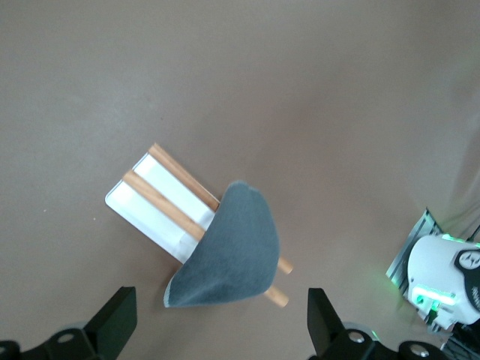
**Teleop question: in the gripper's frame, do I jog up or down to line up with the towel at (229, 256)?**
Move down.

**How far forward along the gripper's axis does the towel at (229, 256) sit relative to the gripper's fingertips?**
0.143 m in the pointing direction.

